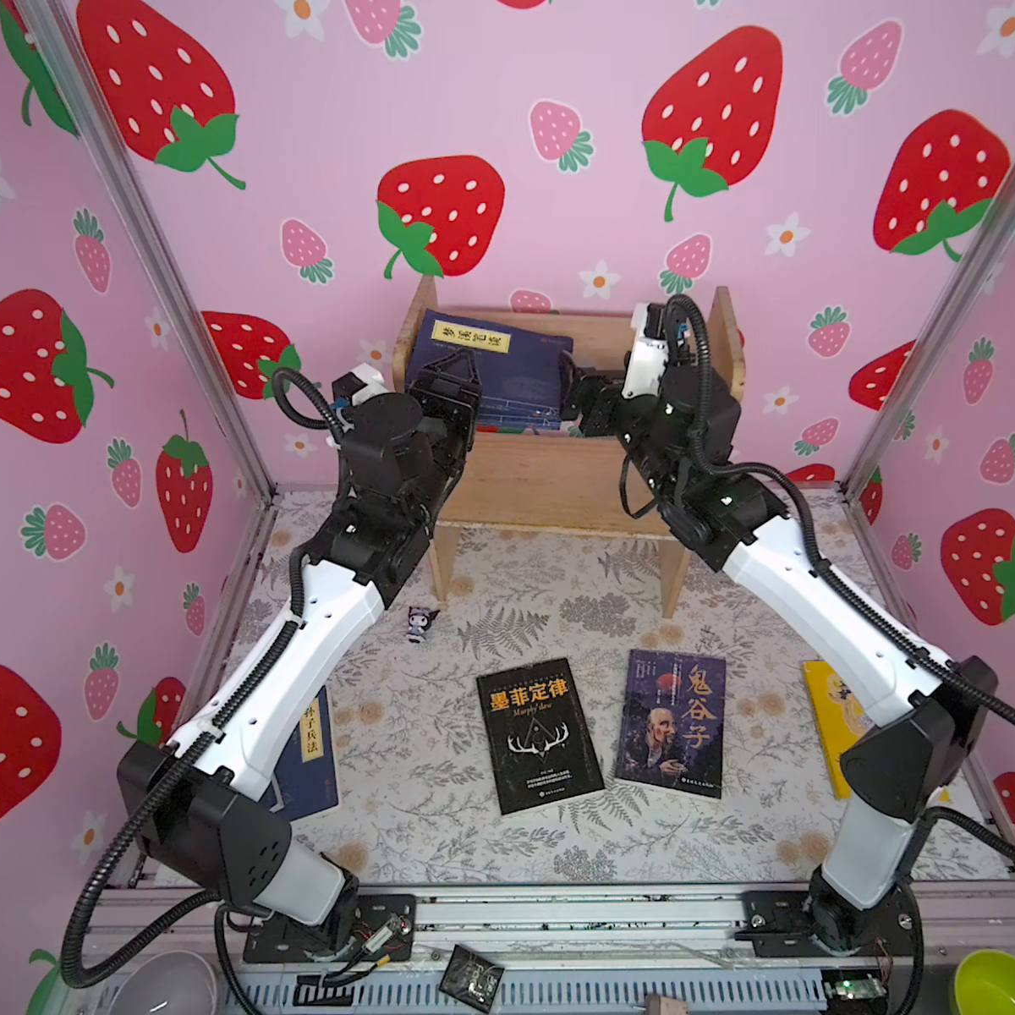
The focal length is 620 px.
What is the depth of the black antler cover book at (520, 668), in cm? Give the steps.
Physical size ≈ 14.5 cm
Edge pixels: (474, 678), (566, 657)
Size in pixels = √((566 - 474)² + (678 - 657)²) = 94 px
Depth = focal length × physical size / size in pixels = 620 × 14.5 / 94 = 95.6 cm
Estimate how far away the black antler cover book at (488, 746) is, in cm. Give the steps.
Physical size ≈ 20.2 cm
Edge pixels: (474, 678), (503, 815)
Size in pixels = √((503 - 474)² + (815 - 678)²) = 140 px
Depth = focal length × physical size / size in pixels = 620 × 20.2 / 140 = 89.5 cm
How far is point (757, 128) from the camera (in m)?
0.805
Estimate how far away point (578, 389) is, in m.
0.626
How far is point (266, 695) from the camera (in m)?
0.449
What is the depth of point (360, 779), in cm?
87.7
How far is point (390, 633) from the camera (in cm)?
102.9
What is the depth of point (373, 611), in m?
0.522
